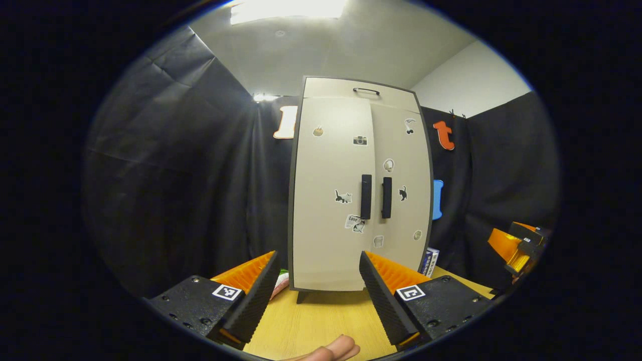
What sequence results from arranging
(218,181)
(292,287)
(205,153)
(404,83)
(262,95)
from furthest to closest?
1. (404,83)
2. (262,95)
3. (218,181)
4. (205,153)
5. (292,287)

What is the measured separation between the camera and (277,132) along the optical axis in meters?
1.025

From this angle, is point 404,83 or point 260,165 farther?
point 404,83

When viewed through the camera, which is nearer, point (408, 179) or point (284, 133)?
point (408, 179)

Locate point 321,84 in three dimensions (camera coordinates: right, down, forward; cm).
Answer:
(-0.3, -46.0, 54.6)

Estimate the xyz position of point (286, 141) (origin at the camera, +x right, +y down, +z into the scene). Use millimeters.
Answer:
(-237, -320, 1023)

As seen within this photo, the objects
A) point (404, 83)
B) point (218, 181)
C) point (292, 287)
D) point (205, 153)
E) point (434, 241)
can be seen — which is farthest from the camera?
point (404, 83)

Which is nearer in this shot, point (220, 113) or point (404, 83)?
point (220, 113)

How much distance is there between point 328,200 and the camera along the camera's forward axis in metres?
0.489

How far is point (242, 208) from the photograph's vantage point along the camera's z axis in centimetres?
88.6

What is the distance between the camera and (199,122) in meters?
0.486

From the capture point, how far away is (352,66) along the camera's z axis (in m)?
1.625

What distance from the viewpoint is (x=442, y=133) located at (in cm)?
95.3

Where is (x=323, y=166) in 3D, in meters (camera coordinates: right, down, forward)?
(0.004, -0.058, 0.497)

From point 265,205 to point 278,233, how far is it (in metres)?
0.220

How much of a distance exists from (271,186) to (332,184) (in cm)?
60.5

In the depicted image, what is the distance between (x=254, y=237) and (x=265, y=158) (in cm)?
59.9

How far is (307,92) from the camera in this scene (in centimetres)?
53.7

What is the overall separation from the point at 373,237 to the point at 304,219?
0.819ft

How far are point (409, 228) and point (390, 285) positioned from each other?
0.528 metres

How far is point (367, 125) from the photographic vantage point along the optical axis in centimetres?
52.2

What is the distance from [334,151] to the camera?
505mm

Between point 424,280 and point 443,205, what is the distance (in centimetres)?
115.2
